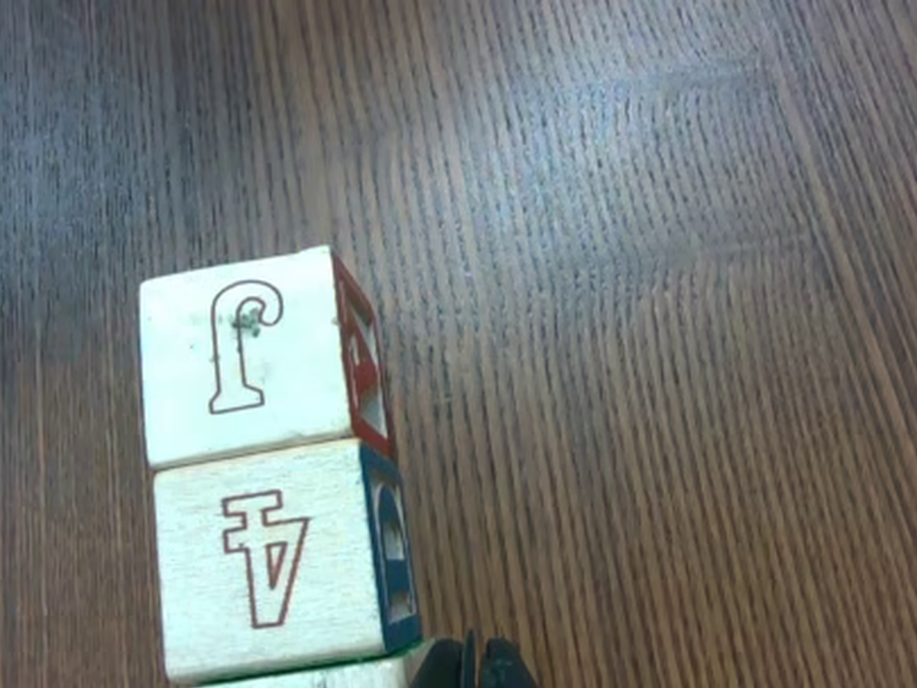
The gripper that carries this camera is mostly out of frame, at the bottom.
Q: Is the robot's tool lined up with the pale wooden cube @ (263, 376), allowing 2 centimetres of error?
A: no
